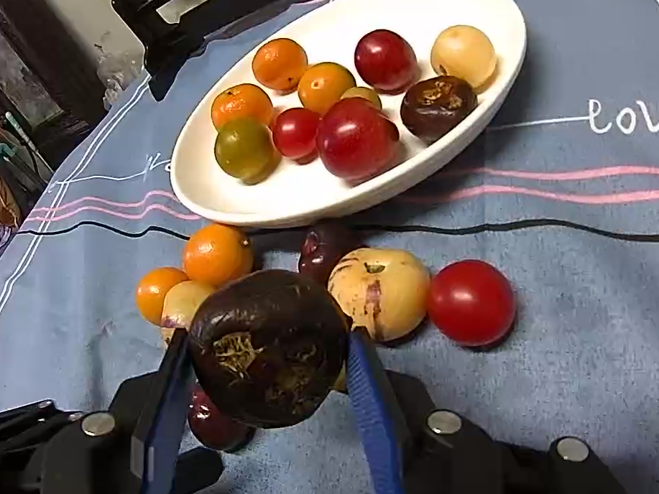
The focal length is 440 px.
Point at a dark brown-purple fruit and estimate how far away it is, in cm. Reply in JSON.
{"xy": [269, 355], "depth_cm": 10.8}
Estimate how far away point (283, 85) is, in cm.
33.4
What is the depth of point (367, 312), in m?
0.156
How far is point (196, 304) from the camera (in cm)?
19.5
